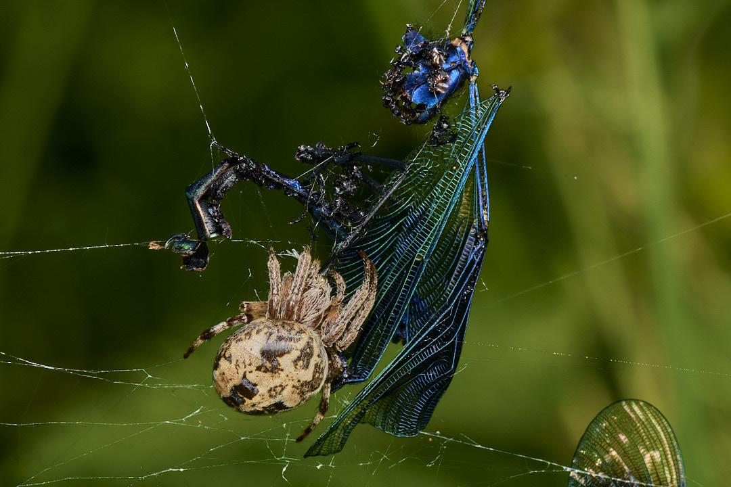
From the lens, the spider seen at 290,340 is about 5 centimetres away.
